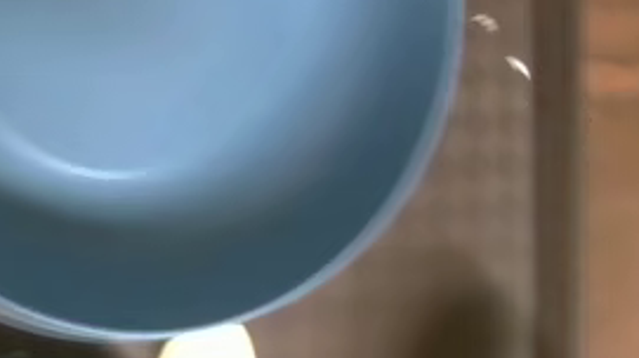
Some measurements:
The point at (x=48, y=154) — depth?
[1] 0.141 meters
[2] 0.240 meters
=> 2
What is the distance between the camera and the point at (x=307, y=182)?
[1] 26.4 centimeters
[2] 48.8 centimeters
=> 1
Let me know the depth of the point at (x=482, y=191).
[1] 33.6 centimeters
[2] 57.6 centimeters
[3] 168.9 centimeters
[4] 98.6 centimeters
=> 1
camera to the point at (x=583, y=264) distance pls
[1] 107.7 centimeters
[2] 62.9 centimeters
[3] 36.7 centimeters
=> 3
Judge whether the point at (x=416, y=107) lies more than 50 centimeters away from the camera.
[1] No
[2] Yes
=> 1
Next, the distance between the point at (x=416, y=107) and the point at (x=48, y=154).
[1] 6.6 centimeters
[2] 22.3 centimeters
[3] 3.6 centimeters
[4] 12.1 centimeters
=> 4
